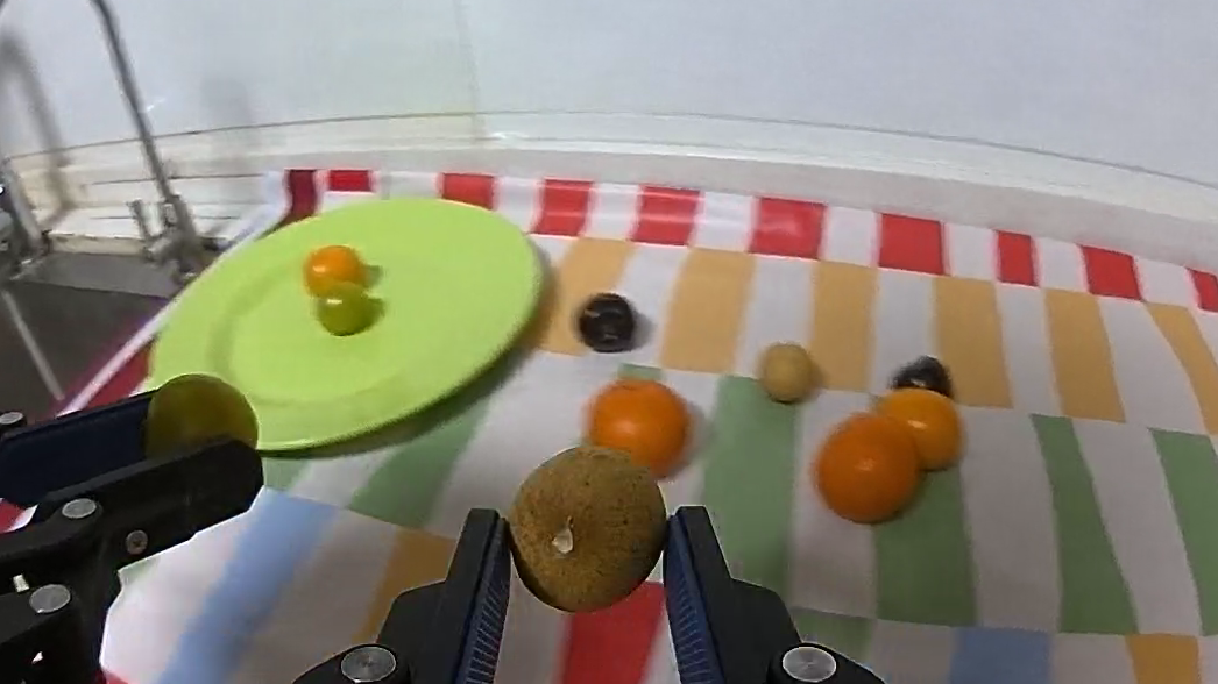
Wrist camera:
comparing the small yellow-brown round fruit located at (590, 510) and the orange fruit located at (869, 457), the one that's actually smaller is the small yellow-brown round fruit.
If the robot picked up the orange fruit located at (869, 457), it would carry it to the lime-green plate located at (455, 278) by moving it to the left in the frame.
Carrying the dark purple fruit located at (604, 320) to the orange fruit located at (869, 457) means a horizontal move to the right in the frame.
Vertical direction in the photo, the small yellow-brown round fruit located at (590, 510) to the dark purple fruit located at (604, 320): up.
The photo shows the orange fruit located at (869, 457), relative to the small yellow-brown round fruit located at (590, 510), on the right.
